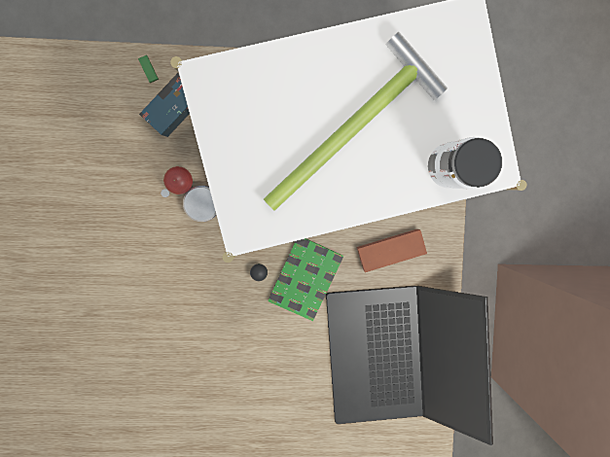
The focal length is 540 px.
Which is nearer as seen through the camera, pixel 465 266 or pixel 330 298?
pixel 330 298

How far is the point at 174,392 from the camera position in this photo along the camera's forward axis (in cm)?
135.2

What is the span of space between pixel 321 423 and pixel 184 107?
843 millimetres

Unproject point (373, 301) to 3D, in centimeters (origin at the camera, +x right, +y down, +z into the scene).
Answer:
(17.0, 18.3, 133.0)

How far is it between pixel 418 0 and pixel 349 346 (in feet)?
4.430

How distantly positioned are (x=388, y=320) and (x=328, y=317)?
0.152 meters

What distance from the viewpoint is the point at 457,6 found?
0.802 meters

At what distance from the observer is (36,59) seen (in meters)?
1.276

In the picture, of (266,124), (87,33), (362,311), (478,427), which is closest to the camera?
(266,124)

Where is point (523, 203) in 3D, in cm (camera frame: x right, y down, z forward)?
(85.6, -9.6, 206.2)

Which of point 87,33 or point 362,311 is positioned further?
point 87,33

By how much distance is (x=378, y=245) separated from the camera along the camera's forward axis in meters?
1.295

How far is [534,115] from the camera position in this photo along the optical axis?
203.3cm

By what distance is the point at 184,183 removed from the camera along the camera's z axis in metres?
1.252

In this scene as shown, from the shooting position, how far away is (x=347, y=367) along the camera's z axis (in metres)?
1.343

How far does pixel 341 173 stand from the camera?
32.29 inches

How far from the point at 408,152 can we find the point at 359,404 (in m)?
0.775
